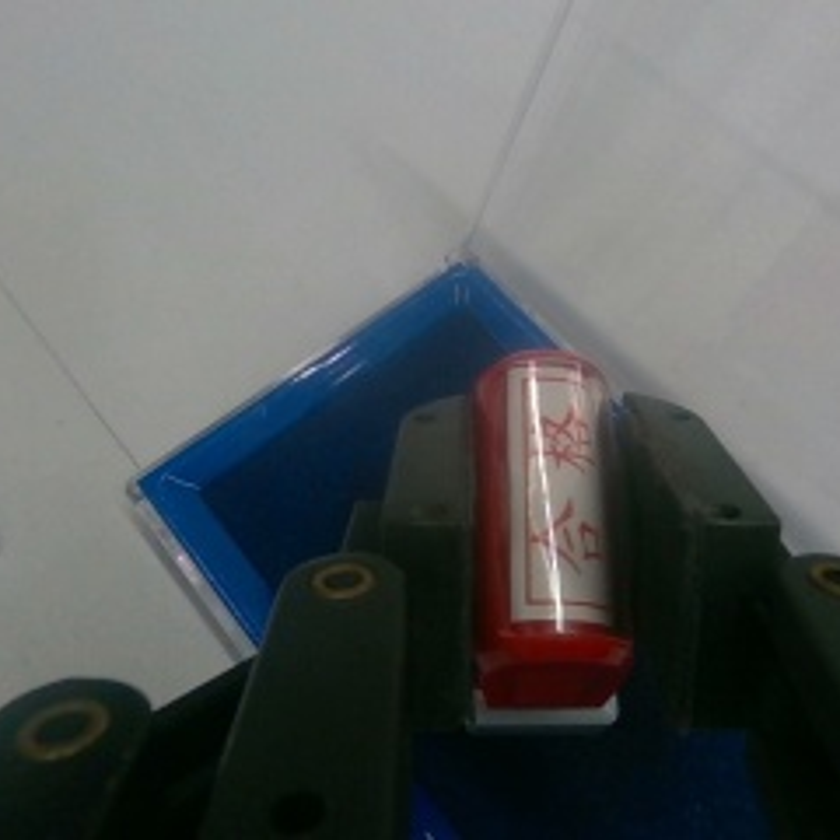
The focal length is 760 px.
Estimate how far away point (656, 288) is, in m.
0.187
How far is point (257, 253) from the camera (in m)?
0.187
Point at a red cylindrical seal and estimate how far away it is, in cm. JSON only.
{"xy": [554, 652], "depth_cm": 8.4}
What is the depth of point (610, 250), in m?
0.192
